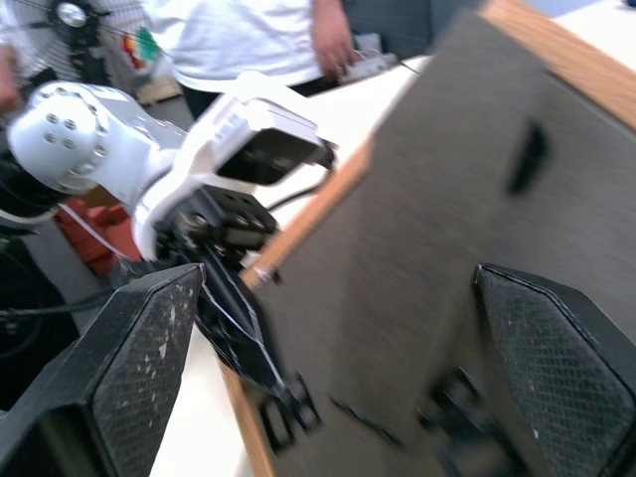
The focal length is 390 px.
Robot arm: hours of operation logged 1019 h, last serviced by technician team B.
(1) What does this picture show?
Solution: It shows a robot arm with a black gripper over a dark grey, wood-edged board holding a few black parts, with a person in a white top standing behind.
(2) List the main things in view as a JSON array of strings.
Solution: ["robot arm", "gripper fingers", "dark grey board with wooden edge", "black parts on the board", "white surface", "person in a white top", "fan", "red item in the background"]
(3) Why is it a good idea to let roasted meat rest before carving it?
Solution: Resting lets the juices settle back into the meat, so less runs out when it is cut.
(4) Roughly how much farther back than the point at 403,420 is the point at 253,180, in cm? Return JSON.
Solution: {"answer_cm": 8.6}
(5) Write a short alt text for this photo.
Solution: A white and black robot arm reaches over a dark grey board with a wooden edge, seen between two black gripper fingers.
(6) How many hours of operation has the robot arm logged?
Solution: The robot arm has logged 1019 h of operation.
